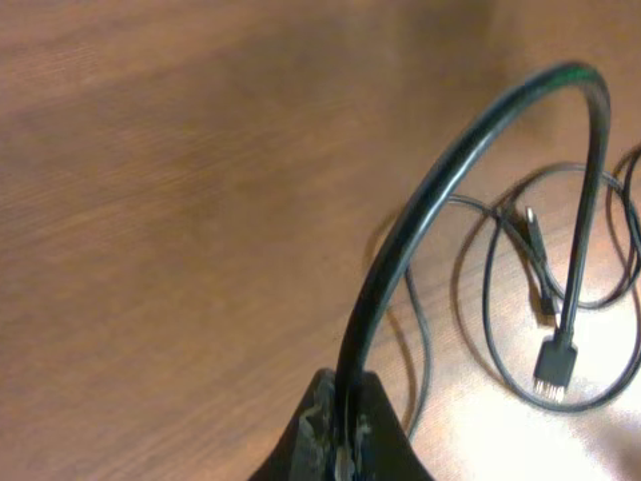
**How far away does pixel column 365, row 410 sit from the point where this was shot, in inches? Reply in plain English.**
Looking through the camera, pixel column 365, row 410 is about 2.9 in away.

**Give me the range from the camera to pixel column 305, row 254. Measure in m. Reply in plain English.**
The distance from the camera to pixel column 305, row 254 is 0.343 m.

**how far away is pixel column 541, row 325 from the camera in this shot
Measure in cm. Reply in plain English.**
From where the picture was taken, pixel column 541, row 325 is about 38.1 cm away.

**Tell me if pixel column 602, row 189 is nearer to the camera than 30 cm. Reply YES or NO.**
NO.

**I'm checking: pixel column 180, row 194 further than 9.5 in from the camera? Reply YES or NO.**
YES.

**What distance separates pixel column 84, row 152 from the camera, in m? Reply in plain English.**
In camera coordinates, pixel column 84, row 152 has a depth of 0.319 m.

